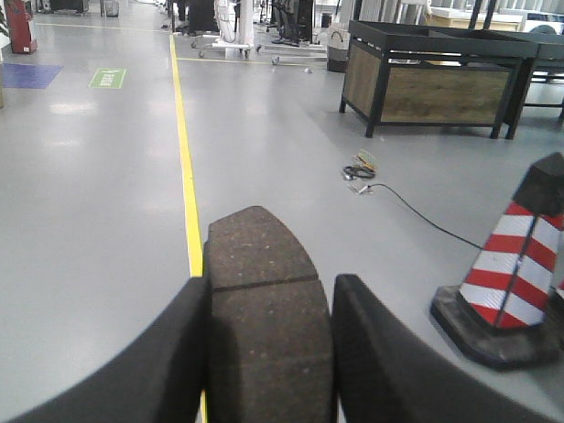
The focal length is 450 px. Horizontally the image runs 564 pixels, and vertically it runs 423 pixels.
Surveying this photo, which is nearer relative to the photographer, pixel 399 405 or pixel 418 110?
pixel 399 405

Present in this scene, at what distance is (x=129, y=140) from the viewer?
2.925m

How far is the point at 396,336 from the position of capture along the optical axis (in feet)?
0.300

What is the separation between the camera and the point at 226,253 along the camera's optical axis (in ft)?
0.418

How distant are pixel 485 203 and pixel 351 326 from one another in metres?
2.742

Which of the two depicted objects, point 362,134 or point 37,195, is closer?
point 37,195

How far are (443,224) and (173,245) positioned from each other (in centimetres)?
135.2

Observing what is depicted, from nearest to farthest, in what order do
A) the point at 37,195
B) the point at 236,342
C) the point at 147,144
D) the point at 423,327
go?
the point at 236,342
the point at 423,327
the point at 37,195
the point at 147,144

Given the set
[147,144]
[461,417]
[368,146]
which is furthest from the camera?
[368,146]

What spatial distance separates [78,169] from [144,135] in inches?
25.23

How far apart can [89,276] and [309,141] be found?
6.344ft

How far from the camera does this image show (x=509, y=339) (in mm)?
1545

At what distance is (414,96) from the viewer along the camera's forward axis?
3343 millimetres

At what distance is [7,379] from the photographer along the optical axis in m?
1.279

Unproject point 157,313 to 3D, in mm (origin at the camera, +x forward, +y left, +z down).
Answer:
(1557, 428, 349)

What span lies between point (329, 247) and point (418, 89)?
1.846m

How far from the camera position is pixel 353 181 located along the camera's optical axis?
2.681 meters

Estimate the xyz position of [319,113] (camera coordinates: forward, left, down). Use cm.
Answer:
(387.6, -32.1, -85.4)

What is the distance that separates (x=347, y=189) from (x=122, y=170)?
4.211 ft

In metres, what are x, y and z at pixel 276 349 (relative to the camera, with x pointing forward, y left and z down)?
(0.109, 0.001, 0.033)

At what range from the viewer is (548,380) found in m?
1.493

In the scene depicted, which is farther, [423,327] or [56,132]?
[56,132]

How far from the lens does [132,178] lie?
8.003 ft
